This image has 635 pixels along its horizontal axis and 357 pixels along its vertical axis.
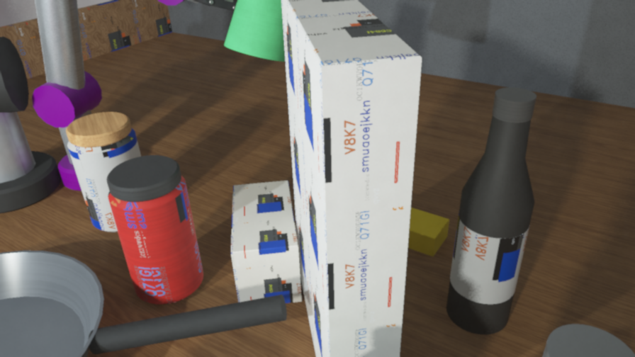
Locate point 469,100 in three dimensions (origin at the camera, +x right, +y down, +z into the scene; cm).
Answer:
(29.2, -14.9, 97.2)

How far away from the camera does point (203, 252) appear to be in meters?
0.602

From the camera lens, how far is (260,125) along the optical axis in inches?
35.77

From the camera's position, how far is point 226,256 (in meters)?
0.595

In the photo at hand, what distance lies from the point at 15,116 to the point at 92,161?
19.2cm

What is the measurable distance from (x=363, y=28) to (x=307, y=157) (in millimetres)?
98

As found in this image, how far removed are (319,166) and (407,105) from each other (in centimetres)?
6.1

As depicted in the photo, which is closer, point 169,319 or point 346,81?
point 346,81

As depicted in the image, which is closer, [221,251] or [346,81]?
[346,81]

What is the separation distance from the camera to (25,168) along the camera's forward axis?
0.706 m

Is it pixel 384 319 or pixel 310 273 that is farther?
pixel 310 273

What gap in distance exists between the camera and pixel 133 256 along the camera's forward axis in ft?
1.623

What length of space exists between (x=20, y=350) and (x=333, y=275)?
0.352 meters

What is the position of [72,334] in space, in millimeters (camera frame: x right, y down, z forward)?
(-239, 152, 493)

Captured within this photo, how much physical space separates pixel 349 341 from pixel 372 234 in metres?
0.089

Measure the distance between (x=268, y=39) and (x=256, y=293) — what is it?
27.3cm

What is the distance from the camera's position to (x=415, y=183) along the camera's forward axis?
0.721m

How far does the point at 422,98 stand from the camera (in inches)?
39.06

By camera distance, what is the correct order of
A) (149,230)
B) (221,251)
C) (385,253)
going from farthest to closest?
(221,251), (149,230), (385,253)

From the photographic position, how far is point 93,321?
47.5 centimetres

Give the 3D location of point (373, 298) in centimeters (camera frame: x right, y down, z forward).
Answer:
(3.6, 7.7, 32.5)

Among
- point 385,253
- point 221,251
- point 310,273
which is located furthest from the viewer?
point 221,251

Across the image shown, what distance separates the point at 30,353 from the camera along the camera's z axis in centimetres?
47.5
